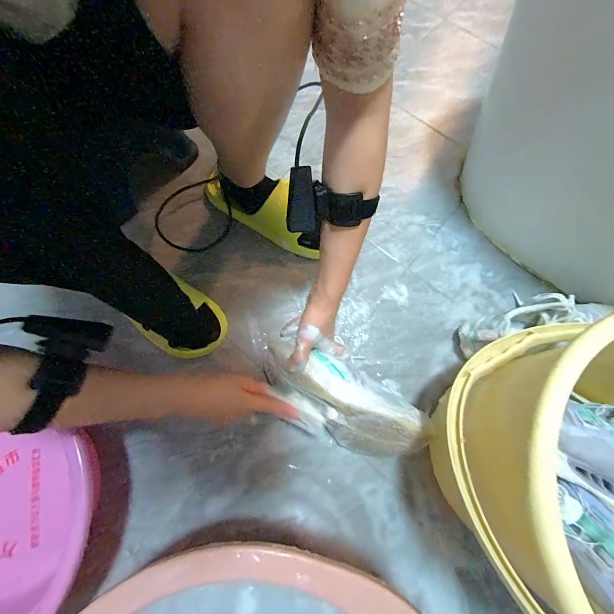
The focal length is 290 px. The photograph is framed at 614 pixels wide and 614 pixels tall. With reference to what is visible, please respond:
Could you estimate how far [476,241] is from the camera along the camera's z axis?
1.774ft

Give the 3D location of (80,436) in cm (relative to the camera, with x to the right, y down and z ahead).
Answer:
(-26.3, 15.0, 34.2)

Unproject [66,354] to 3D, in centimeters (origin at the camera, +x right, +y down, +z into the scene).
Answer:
(-25.3, 5.0, 30.9)

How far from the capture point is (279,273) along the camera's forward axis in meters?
0.522

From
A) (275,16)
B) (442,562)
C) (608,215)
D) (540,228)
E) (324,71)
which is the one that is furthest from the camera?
(540,228)

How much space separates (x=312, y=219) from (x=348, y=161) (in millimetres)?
73

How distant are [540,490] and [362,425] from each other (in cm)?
21.5

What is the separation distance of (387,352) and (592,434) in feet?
0.824

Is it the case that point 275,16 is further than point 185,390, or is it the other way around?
point 185,390

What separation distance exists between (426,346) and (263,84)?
424 mm

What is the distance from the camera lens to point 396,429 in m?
0.379

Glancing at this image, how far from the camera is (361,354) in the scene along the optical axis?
0.484 metres

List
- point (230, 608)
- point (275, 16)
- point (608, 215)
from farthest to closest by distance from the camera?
point (608, 215)
point (230, 608)
point (275, 16)

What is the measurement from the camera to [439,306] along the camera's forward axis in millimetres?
514

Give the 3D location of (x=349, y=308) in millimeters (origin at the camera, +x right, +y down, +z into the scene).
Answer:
(73, 3, 508)

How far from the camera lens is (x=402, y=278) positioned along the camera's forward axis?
525 mm

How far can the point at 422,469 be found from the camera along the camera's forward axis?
17.05 inches

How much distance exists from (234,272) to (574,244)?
0.587 m

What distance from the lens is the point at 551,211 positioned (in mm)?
512

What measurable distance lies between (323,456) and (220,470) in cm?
15.4

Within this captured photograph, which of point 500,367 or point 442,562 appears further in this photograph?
point 442,562

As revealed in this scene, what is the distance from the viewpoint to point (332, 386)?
399 millimetres

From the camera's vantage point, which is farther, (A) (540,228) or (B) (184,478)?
(A) (540,228)
